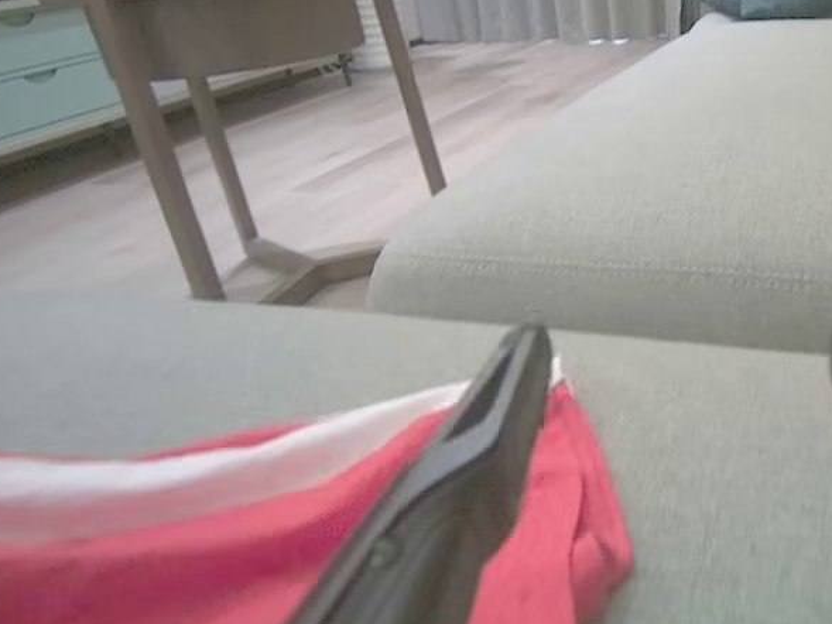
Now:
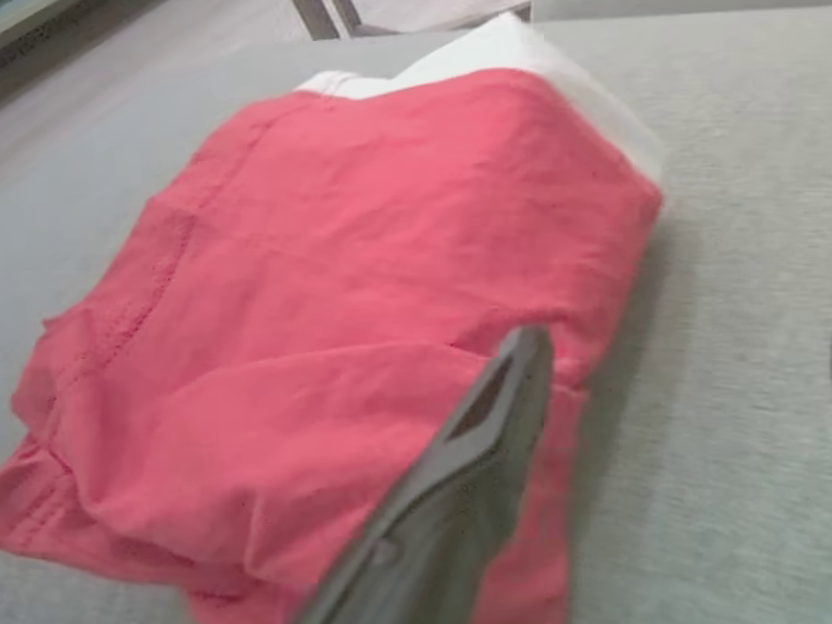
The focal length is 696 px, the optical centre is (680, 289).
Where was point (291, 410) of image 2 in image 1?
out of view
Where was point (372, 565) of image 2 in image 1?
on the gripper
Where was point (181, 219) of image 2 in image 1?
out of view
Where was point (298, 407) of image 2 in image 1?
out of view
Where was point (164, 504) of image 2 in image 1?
out of view
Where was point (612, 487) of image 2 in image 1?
out of view
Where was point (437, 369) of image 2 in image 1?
out of view
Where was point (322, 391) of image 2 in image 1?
out of view
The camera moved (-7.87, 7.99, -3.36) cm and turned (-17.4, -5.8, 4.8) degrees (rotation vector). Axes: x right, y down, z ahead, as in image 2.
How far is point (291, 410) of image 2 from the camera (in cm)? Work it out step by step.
Match in image 1: out of view, so can't triangulate
Estimated depth ≈ 14.5 cm
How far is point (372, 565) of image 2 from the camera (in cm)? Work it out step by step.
Match in image 1: it moves with the camera, so can't triangulate
Estimated depth ≈ 6.9 cm
